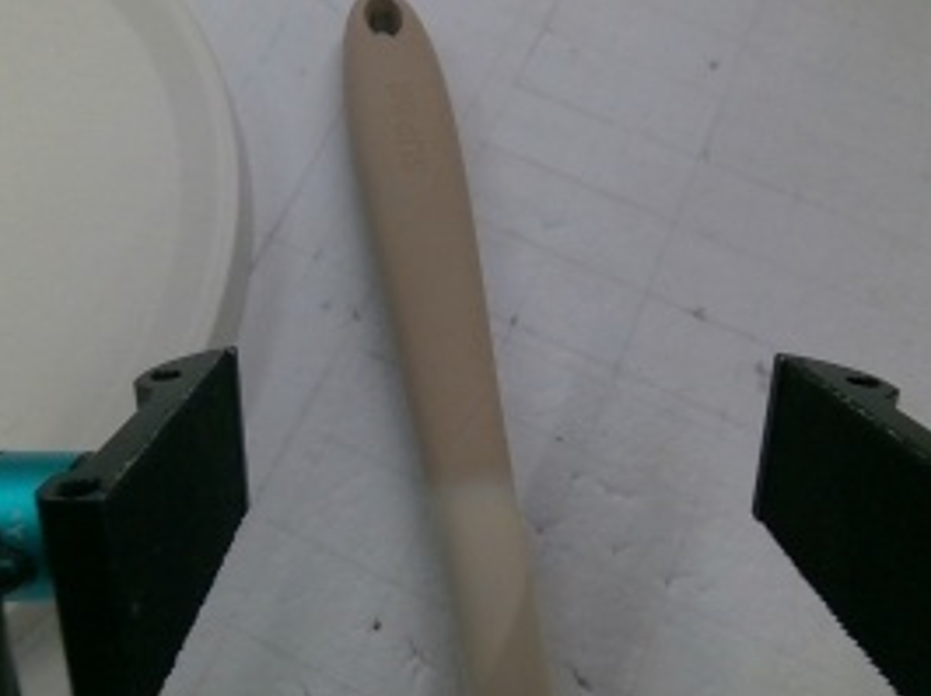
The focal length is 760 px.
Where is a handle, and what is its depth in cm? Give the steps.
Position in the image: (435, 271)
Edge pixels: (407, 396), (496, 378)
Span in the image = sqrt((496 - 407)**2 + (396 - 378)**2) = 91 px
True span ~ 1.7 cm
Depth = focal length * true span / span in the image = 760 * 1.7 / 91 = 14.2 cm
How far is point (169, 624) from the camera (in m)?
0.080
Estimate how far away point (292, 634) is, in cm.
13.9
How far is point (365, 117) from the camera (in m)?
0.162
